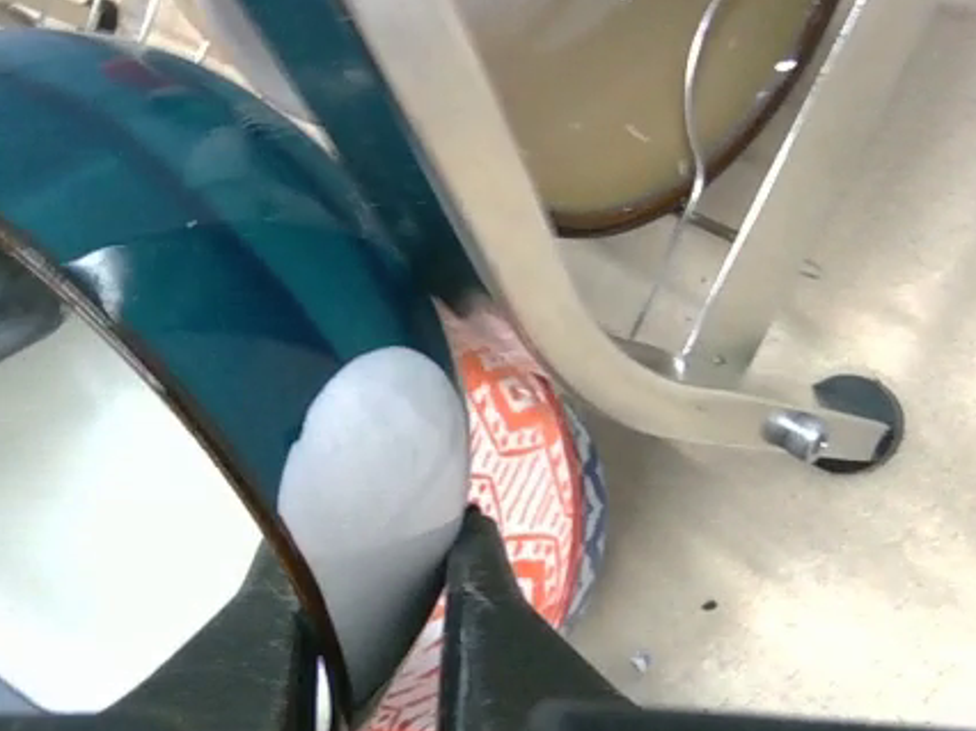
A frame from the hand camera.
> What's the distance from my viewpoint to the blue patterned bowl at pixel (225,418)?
9.5 centimetres
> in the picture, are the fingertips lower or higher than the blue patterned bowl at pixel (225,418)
Lower
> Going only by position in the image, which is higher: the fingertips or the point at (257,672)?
The fingertips
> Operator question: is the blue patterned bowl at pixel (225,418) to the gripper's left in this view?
Yes
